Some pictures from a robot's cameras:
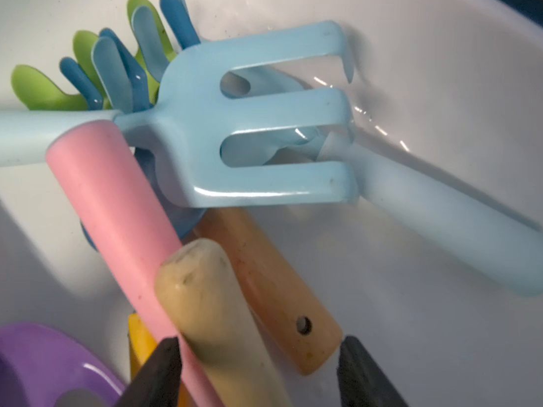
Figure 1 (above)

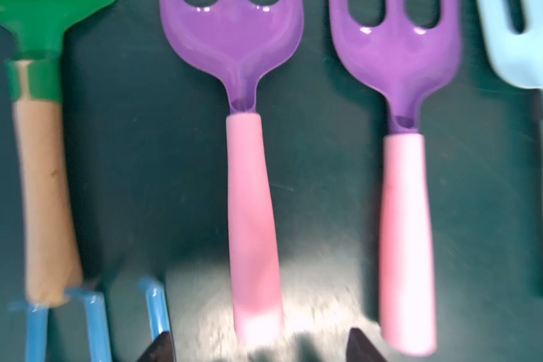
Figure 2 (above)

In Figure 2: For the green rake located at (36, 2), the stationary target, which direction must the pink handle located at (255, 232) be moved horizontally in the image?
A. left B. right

A

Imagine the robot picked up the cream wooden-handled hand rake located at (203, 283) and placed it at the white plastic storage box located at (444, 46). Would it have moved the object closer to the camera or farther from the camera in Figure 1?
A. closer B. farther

B

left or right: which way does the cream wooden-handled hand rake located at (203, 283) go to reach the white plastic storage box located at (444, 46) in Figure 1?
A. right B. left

A

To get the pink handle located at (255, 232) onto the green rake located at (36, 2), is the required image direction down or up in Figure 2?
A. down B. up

B

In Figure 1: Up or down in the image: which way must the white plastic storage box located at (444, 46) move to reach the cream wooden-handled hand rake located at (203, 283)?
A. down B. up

A

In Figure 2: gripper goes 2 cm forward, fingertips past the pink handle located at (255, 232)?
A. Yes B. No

B

